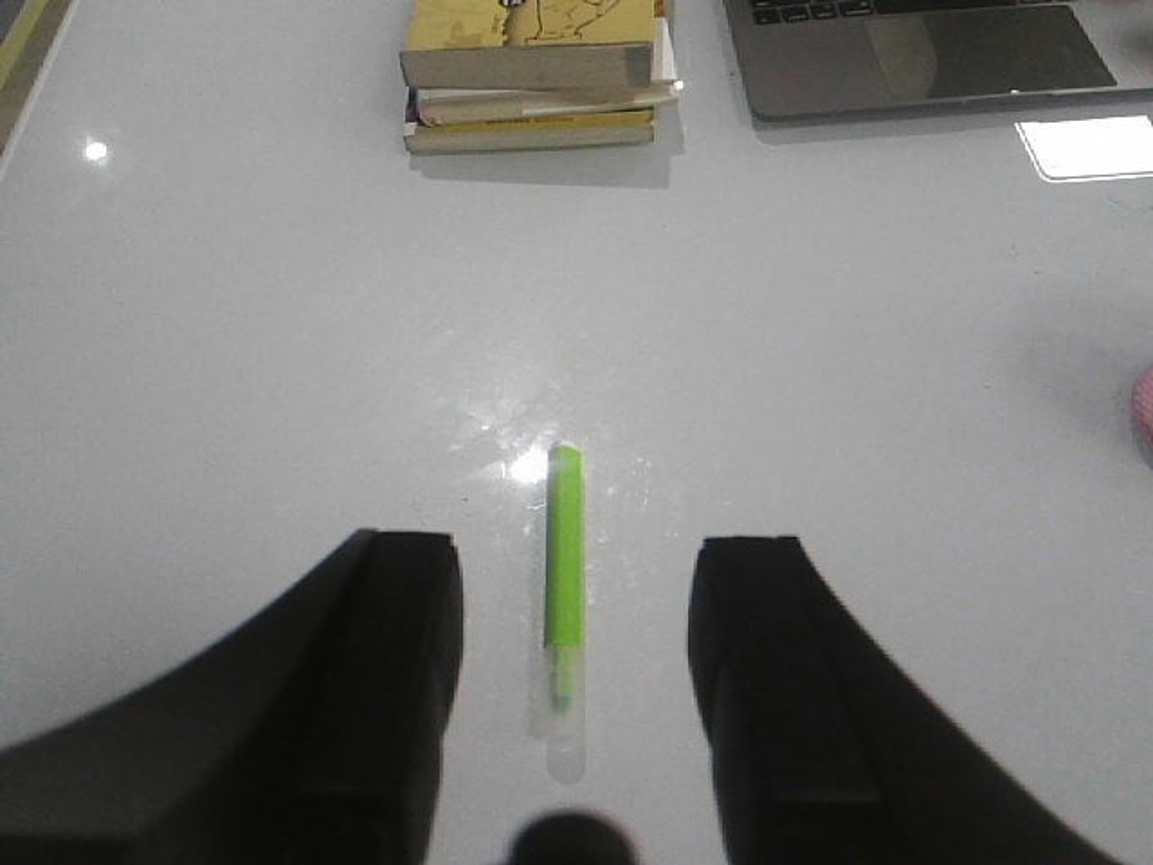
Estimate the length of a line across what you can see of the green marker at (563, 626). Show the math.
Physical span ≈ 12.9 cm
Edge pixels: (563, 444), (563, 746)
Apparent span = 746 - 444 = 302 px
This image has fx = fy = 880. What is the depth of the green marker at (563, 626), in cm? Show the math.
Depth = focal length * physical span / apparent span = 880 * 12.9 / 302 = 37.6 cm
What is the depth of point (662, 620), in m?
0.375
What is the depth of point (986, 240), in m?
0.487
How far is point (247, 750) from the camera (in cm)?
7.0
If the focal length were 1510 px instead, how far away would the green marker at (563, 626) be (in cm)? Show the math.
Depth = focal length * physical span / apparent span = 1510 * 12.9 / 302 = 64.5 cm
